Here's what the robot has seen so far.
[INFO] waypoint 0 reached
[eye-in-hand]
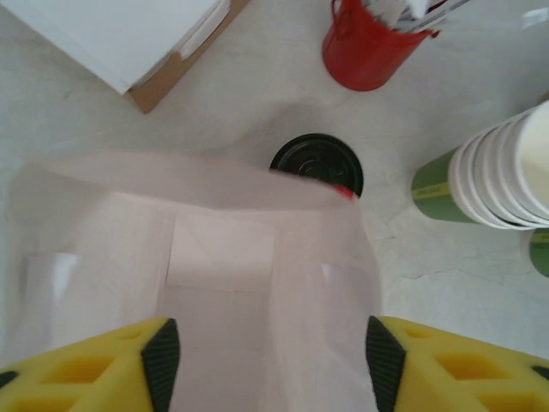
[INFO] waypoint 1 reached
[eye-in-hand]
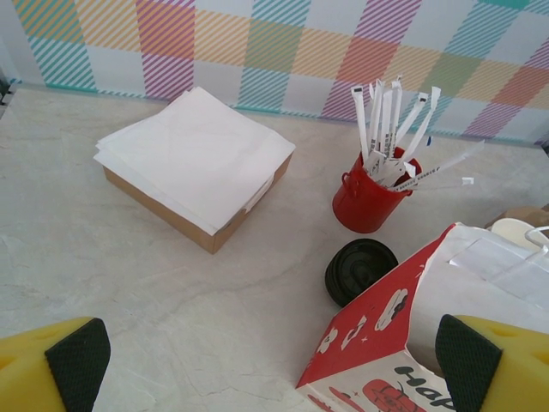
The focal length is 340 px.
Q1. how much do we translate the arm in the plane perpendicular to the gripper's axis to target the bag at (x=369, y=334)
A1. To center the bag at (x=369, y=334) on the tool axis, the gripper moves 7.7 cm right and 13.2 cm down.

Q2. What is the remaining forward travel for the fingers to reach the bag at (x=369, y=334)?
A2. Only counting the approach direction, the bag at (x=369, y=334) is forward of the fingertip plane by 12.3 cm.

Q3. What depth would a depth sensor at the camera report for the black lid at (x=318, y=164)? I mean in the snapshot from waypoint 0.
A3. Measured from the camera, the black lid at (x=318, y=164) is 33.3 cm away.

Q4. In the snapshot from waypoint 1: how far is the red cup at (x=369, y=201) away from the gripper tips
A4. Measured from the fingertips, the red cup at (x=369, y=201) is 41.9 cm away.

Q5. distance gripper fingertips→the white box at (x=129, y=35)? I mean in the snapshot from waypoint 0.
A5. The white box at (x=129, y=35) is located 32.1 cm from the end effector's fingertips.

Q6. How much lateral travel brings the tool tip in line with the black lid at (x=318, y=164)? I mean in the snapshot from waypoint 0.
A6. I need to move sideways to line up with the black lid at (x=318, y=164), and the move is 4.8 cm right.

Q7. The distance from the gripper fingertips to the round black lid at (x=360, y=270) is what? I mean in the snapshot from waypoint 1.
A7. The gap between the jaw tips and the round black lid at (x=360, y=270) is about 38.4 cm.

